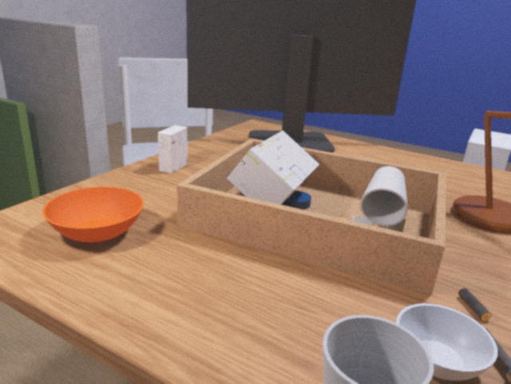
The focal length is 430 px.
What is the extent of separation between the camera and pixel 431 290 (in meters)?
0.577

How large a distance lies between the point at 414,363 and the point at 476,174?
0.799m

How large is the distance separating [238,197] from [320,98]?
1.904ft

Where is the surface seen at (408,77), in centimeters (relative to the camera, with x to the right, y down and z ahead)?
(133.5, -100.1, 373.3)

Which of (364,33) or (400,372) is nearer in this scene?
(400,372)

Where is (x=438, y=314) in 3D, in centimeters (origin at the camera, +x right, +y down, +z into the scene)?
(21.3, 14.3, 49.8)

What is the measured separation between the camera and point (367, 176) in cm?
85.2

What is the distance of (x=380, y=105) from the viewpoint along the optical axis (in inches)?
45.43

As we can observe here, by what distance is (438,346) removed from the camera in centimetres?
48.4

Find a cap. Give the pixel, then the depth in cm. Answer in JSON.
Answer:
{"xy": [299, 200], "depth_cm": 78.6}

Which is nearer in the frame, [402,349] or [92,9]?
[402,349]

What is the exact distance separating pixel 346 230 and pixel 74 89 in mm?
1440

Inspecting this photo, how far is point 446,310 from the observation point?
1.623 ft

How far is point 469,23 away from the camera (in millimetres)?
3391

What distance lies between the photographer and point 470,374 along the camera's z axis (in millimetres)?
413

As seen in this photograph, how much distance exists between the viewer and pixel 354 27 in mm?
1068

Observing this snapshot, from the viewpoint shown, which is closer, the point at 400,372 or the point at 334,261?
the point at 400,372

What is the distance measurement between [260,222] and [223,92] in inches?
22.05
